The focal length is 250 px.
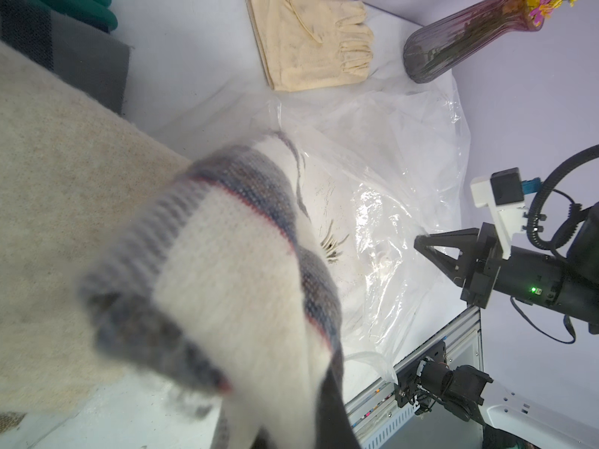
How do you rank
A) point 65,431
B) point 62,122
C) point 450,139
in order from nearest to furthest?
point 62,122 < point 65,431 < point 450,139

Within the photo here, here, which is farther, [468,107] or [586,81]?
[468,107]

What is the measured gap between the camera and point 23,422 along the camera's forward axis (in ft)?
0.865

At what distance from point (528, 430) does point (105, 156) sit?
68.5 centimetres

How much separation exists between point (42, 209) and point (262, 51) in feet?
1.061

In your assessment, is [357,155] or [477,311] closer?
[357,155]

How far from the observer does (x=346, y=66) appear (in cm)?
44.9

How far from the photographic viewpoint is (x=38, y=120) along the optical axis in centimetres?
18.4

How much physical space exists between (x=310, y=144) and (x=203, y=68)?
0.181 meters

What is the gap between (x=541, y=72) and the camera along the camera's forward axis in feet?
1.771

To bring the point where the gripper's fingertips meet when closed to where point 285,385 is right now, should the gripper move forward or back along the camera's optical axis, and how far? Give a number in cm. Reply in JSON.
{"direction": "back", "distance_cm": 2.7}

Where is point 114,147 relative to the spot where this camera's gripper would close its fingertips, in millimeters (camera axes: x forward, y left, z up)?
(119, 158, 109)

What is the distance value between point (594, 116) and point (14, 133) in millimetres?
878

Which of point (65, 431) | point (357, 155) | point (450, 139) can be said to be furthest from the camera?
point (450, 139)

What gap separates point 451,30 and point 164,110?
53.1 centimetres

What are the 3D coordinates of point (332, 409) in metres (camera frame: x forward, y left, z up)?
(0.066, -0.009, -0.045)

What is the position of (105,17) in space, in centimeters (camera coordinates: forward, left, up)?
(27.5, 20.6, 20.8)

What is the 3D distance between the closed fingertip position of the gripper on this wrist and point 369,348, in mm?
464

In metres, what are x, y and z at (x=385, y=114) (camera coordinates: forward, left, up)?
(0.507, -0.178, 0.212)

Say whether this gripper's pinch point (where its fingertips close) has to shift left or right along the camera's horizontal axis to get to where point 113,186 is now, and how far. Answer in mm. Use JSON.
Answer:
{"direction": "left", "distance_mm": 157}

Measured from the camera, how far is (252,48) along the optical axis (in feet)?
1.216

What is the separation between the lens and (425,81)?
1.835ft

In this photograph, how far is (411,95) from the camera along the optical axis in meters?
0.550

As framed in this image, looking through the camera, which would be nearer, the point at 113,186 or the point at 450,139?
the point at 113,186

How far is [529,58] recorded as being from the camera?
552mm

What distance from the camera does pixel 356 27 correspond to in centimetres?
45.5

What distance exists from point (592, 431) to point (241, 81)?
2.410ft
